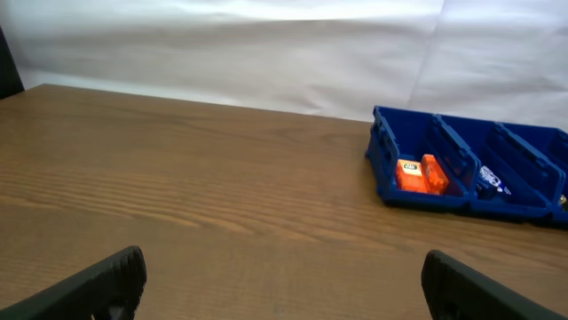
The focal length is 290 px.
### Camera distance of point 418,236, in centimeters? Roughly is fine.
Roughly 34 centimeters from the viewpoint.

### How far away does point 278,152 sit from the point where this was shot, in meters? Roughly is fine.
Looks like 0.47 meters.

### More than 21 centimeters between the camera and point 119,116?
yes

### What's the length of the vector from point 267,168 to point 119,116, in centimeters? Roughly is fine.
31 centimeters or so.

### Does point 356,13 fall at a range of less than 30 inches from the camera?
yes

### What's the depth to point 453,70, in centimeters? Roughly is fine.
Roughly 54 centimeters.

